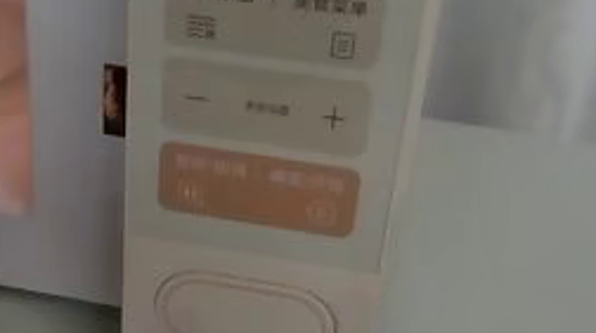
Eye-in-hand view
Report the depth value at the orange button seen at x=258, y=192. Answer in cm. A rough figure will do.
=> Somewhere near 27 centimeters.
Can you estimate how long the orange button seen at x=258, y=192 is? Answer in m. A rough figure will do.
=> 0.06 meters or so.
